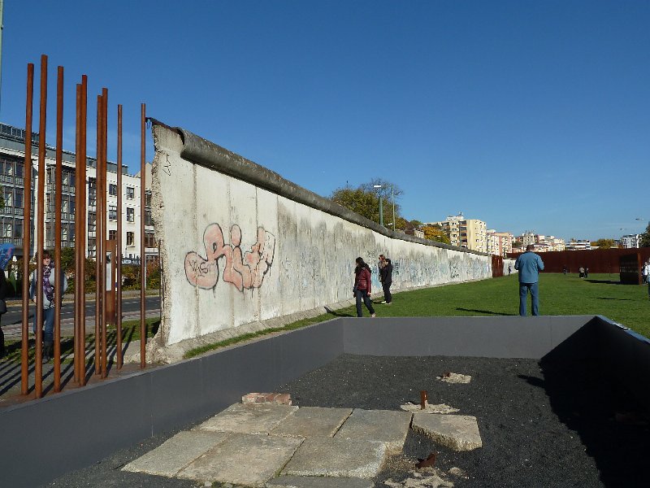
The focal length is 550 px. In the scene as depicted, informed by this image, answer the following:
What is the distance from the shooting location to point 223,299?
786 cm

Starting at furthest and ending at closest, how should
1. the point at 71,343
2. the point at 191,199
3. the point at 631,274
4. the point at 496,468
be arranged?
the point at 631,274 > the point at 71,343 > the point at 191,199 > the point at 496,468

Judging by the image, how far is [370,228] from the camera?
61.8ft

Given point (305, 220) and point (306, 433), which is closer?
point (306, 433)

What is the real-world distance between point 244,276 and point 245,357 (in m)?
2.06

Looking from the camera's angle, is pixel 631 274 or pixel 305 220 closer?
pixel 305 220

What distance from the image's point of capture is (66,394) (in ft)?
13.7

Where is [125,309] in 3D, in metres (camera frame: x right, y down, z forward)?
(-7.20, 2.36, 19.69)

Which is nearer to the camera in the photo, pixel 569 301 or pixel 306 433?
pixel 306 433

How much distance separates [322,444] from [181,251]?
10.2 feet

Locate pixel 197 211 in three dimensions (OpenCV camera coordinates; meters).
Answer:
(-1.69, -0.43, 7.25)

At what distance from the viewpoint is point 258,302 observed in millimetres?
9203

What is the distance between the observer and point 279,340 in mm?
7773

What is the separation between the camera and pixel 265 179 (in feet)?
30.7

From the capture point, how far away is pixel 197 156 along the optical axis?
7.25 meters

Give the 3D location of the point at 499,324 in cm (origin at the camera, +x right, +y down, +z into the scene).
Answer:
(317, 145, 991)

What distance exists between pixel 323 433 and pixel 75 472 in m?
2.20

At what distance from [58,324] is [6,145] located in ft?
156

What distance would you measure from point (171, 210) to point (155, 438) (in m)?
2.74

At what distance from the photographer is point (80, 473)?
13.9 feet

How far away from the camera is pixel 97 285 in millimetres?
4980

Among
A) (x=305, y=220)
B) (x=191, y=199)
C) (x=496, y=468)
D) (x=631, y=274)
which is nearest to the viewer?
(x=496, y=468)

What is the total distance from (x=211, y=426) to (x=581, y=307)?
12.0m
